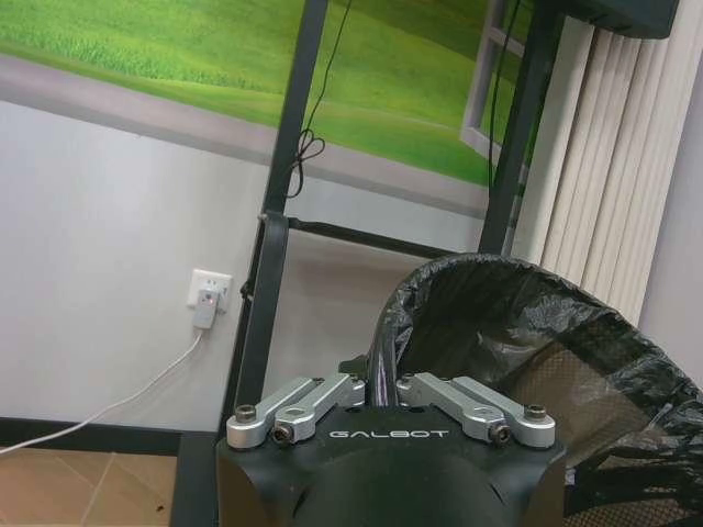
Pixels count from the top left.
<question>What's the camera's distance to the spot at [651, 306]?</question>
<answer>Roughly 44.7 inches</answer>
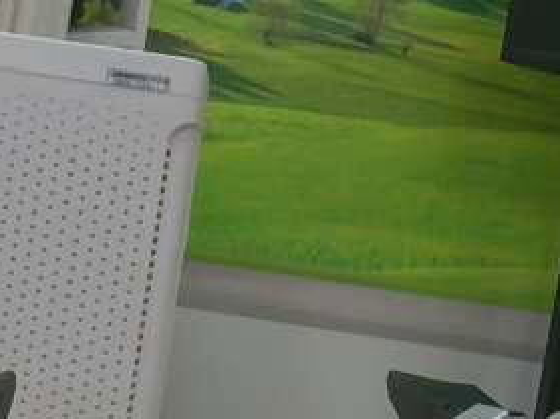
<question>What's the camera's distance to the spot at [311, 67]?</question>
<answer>Roughly 55.3 inches</answer>
